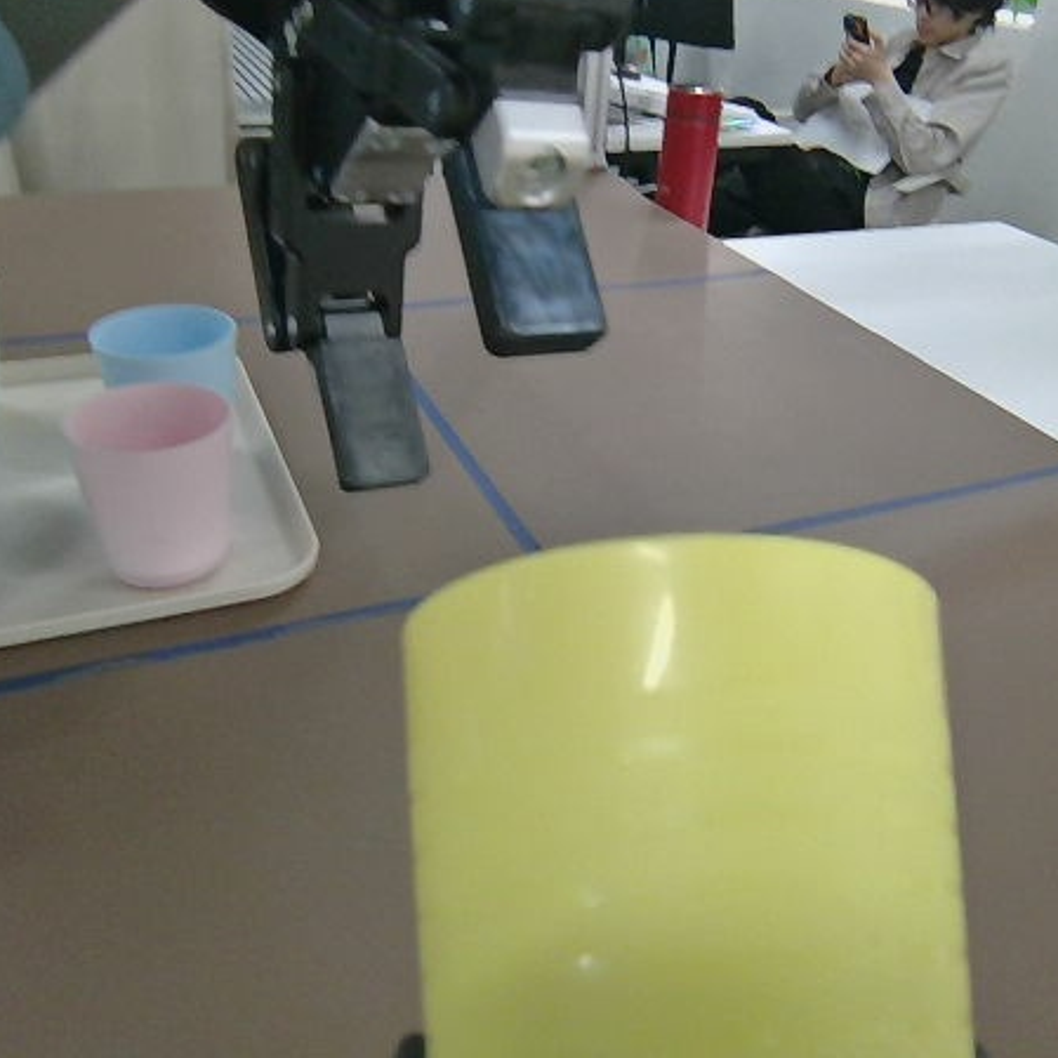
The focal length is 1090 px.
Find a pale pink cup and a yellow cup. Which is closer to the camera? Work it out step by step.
Pale pink cup: pixel (159, 455), depth: about 49.0 cm
Yellow cup: pixel (682, 757), depth: about 10.1 cm
Comparison: 10.1 < 49.0
Closer: yellow cup
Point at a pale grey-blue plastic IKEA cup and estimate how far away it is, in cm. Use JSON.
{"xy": [154, 340], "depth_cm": 62.1}
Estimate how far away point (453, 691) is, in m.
0.113
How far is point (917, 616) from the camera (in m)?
0.119
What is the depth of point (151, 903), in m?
0.382
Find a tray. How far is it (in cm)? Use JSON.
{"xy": [60, 592], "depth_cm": 52.7}
